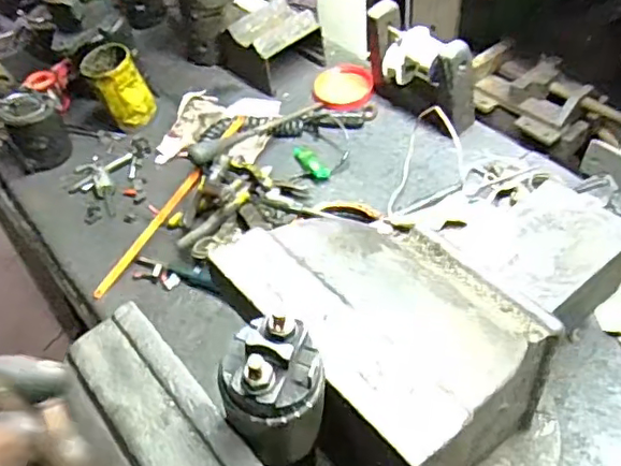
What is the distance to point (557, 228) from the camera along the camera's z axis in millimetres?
564

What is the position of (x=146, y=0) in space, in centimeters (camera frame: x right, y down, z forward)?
(-28.6, -40.6, 109.6)

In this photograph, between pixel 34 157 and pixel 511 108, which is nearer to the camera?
pixel 34 157

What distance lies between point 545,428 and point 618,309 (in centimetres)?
17.2

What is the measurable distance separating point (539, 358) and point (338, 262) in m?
0.173

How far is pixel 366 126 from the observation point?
89.0 cm

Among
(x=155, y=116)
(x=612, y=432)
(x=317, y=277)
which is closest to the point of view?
(x=317, y=277)

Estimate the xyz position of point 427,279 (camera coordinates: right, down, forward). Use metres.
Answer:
(0.082, 0.033, 0.440)

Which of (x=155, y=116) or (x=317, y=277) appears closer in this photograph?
(x=317, y=277)

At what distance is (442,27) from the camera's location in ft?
4.261

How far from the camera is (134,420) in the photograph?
350 mm

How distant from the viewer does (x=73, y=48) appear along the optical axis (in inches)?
36.89

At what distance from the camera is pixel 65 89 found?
102.2cm

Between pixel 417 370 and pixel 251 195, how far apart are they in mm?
465

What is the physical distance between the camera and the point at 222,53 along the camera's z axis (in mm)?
1004

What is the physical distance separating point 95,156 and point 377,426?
2.345 feet

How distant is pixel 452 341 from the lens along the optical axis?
1.243 feet

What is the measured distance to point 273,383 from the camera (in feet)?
0.980

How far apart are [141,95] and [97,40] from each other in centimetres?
10.6

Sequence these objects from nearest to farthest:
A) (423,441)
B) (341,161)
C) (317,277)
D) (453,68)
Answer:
1. (423,441)
2. (317,277)
3. (453,68)
4. (341,161)

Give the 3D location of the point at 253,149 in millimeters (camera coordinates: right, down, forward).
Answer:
(-81, -118, 887)

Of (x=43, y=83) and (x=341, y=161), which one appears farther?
(x=43, y=83)

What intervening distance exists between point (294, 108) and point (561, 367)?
1.758ft
